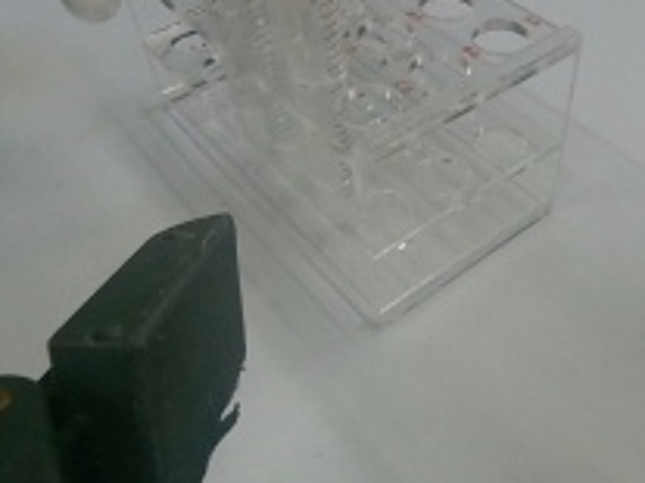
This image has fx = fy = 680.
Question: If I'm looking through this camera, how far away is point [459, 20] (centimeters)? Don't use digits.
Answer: twenty centimetres

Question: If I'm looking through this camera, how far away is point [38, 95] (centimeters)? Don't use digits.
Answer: thirty-two centimetres

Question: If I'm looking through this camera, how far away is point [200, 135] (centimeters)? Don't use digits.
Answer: twenty-nine centimetres

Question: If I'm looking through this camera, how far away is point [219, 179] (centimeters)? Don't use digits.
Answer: twenty-seven centimetres

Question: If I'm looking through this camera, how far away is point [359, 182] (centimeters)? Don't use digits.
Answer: sixteen centimetres

